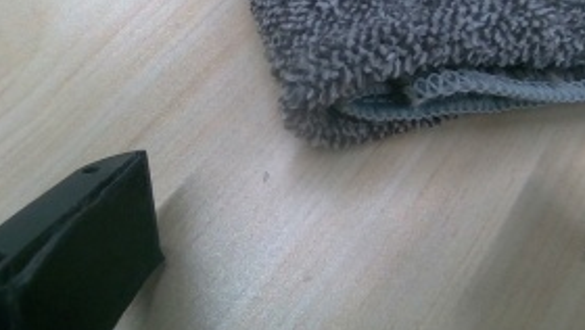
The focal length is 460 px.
> Depth to point (57, 84), please. Roughly is fine. Tell me briefly.
It's 12 cm away.
> From this vantage point, how far off is point (385, 322)? Roughly is fine. Tell me briefly.
9 cm or so.
> Can you tell how far point (247, 289) is from the camera? Roughly is fine. Tell me briefly.
About 10 cm from the camera.
> Range to point (241, 145)? Roughly is fine. Tell me briefly.
Depth: 11 cm.
> Say the depth of point (329, 76). Roughly is fine. Tell me briefly.
I'd say 9 cm.
> How far is point (331, 245) located from point (385, 322)? Roughly is fine. Tell me briefly.
Close to 2 cm.
> Distance, point (247, 289) to point (329, 76)? Roughly is fine. Tell me briefly.
5 cm
